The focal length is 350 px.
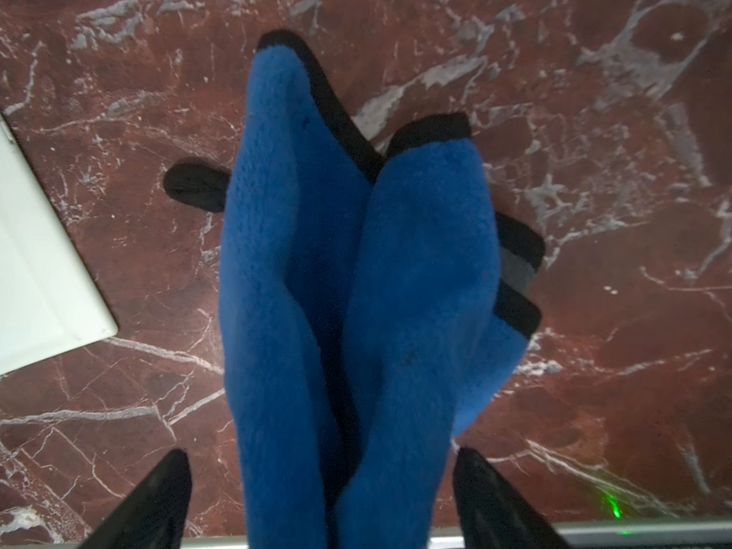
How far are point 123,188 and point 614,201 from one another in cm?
20.2

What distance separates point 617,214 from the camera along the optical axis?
0.474 feet

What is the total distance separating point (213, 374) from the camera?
0.566 ft

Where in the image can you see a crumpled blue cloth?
[316, 285]

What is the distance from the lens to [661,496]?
0.596ft

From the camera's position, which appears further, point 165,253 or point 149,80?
point 165,253

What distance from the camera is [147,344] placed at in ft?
0.554

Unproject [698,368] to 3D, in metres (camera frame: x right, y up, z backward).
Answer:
(0.133, -0.035, -0.162)

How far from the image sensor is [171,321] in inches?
6.47

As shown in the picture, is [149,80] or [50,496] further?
[50,496]

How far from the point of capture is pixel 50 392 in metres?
0.181

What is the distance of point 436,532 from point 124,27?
0.878 ft

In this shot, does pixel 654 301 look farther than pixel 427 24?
Yes

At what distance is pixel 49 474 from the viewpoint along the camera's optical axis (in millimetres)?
200

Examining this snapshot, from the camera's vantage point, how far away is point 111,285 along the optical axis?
160mm

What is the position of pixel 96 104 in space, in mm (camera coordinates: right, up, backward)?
(-116, 69, -135)

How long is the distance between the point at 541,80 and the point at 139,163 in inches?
6.40
